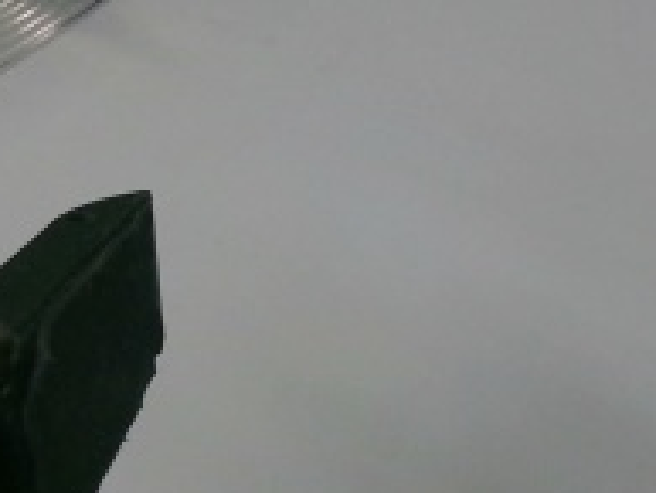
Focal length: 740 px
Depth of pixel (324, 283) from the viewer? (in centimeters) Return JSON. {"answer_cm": 24.0}
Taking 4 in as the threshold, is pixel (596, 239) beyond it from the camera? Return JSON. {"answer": true}
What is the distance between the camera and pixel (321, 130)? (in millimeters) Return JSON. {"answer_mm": 286}
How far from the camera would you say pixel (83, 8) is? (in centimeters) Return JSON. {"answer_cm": 36.8}
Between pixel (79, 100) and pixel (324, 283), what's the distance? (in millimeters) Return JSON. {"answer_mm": 154}
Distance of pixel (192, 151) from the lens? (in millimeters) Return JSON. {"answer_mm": 290}
